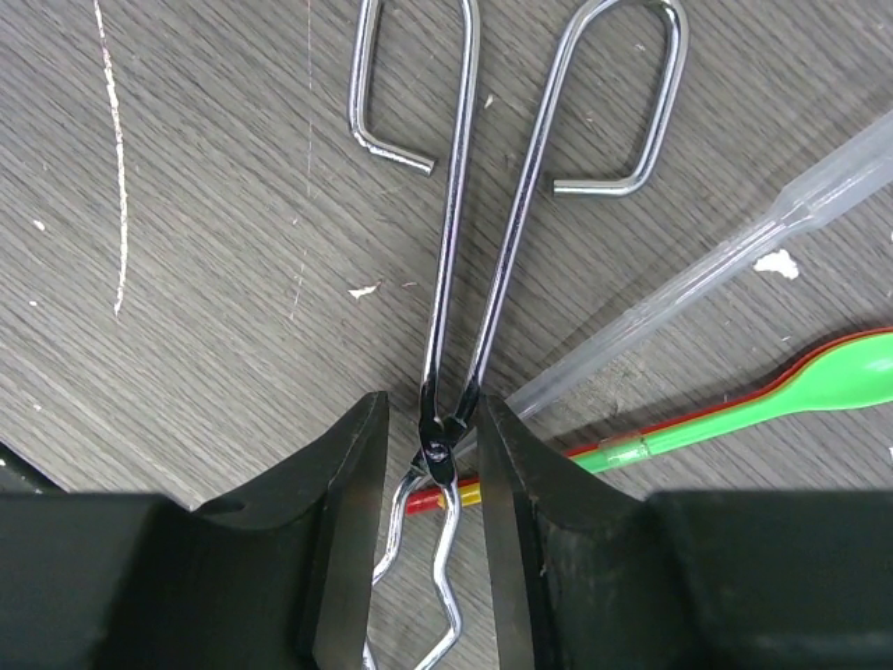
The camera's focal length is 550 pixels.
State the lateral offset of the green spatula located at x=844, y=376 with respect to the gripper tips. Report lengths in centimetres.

Just about 10.3 cm to the right.

